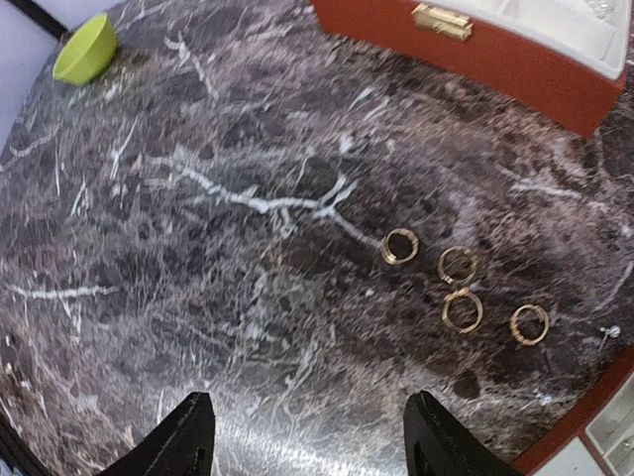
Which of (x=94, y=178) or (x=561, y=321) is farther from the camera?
(x=94, y=178)

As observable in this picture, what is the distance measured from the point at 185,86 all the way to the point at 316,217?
0.203 m

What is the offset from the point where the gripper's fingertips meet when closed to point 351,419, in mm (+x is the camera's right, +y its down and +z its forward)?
(25, 52, 83)

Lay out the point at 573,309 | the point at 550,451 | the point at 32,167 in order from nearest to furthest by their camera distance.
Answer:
the point at 550,451 → the point at 573,309 → the point at 32,167

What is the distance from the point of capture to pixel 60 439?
0.245 meters

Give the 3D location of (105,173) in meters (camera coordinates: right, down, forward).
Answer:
(-0.211, -0.068, 0.307)

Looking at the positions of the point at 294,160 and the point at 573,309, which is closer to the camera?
the point at 573,309

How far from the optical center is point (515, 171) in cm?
18.1

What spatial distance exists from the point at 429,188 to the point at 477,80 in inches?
3.61

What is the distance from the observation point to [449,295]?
0.177 metres

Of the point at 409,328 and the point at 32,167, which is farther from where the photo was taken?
the point at 32,167

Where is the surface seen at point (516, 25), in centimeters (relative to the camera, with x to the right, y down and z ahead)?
(11.8, -12.1, 14.1)

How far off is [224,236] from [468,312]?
166mm

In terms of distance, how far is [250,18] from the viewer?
298mm

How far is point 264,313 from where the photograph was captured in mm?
211

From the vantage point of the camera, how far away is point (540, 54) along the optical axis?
14.1cm

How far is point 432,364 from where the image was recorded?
0.171m

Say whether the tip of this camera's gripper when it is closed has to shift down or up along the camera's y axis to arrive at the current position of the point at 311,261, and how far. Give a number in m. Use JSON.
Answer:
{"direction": "up", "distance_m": 0.038}

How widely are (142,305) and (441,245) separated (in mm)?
223

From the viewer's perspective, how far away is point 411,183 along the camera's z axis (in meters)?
0.201

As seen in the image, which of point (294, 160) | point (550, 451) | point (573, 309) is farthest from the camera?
point (294, 160)

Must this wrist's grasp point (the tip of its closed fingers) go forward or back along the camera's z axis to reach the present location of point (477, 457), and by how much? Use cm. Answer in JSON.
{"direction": "back", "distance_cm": 3.7}

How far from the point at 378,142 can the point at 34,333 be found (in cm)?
40.9

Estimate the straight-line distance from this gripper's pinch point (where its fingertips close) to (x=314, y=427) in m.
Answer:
0.107

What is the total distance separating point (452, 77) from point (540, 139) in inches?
3.00

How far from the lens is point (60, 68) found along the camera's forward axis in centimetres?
36.2

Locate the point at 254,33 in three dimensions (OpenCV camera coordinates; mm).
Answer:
(-52, -201, 288)
